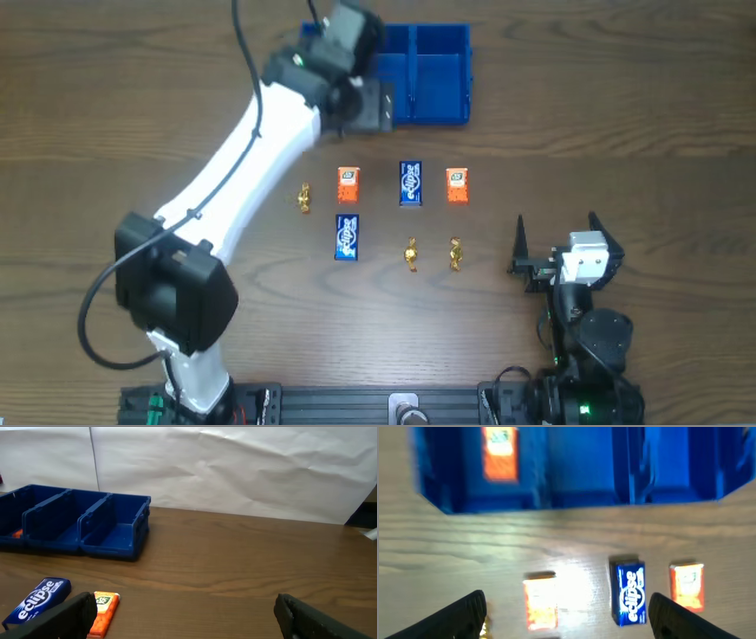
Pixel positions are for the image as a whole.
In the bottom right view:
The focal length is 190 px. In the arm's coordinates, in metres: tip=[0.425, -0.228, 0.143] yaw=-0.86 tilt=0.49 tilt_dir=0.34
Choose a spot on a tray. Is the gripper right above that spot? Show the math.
Tray: pixel (573, 492)
Spot straight below the gripper: (549, 559)
Gap right in the image ≈ 0.028 m
Gap up in the image ≈ 0.085 m
Image right, in the arm's axes = (cos(yaw), sin(yaw)) = (cos(-0.86), sin(-0.86)) = (0.652, -0.758)
Image up, in the arm's axes = (-sin(yaw), cos(yaw)) = (0.758, 0.652)
Move = gap right × image right + gap up × image up = 0.028 × (0.652, -0.758) + 0.085 × (0.758, 0.652) = (0.083, 0.034) m
Target = tip + move = (0.425, -0.228) + (0.083, 0.034) = (0.508, -0.194) m
Distance to move = √(0.083² + 0.034²) = 0.090 m
Lined up (within 0.02 m)? 0.090 ≥ 0.02, so no
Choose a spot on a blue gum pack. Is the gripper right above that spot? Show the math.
Blue gum pack: pixel (629, 594)
Spot straight below the gripper: (549, 559)
Gap right in the image ≈ 0.096 m
Gap up in the image ≈ -0.038 m
Image right, in the arm's axes = (cos(yaw), sin(yaw)) = (cos(-0.86), sin(-0.86)) = (0.652, -0.758)
Image up, in the arm's axes = (-sin(yaw), cos(yaw)) = (0.758, 0.652)
Move = gap right × image right + gap up × image up = 0.096 × (0.652, -0.758) + (-0.038) × (0.758, 0.652) = (0.034, -0.098) m
Target = tip + move = (0.425, -0.228) + (0.034, -0.098) = (0.459, -0.326) m
Distance to move = √(0.034² + (-0.098)²) = 0.104 m
Lined up (within 0.02 m)? 0.104 ≥ 0.02, so no
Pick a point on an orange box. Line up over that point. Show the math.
Orange box: pixel (540, 601)
Spot straight below the gripper: (549, 559)
Gap right in the image ≈ -0.010 m
Gap up in the image ≈ -0.053 m
Image right, in the arm's axes = (cos(yaw), sin(yaw)) = (cos(-0.86), sin(-0.86)) = (0.652, -0.758)
Image up, in the arm's axes = (-sin(yaw), cos(yaw)) = (0.758, 0.652)
Move = gap right × image right + gap up × image up = -0.010 × (0.652, -0.758) + (-0.053) × (0.758, 0.652) = (-0.047, -0.027) m
Target = tip + move = (0.425, -0.228) + (-0.047, -0.027) = (0.378, -0.255) m
Distance to move = √((-0.047)² + (-0.027)²) = 0.054 m
Already lined up (within 0.02 m)? 0.054 ≥ 0.02, so no
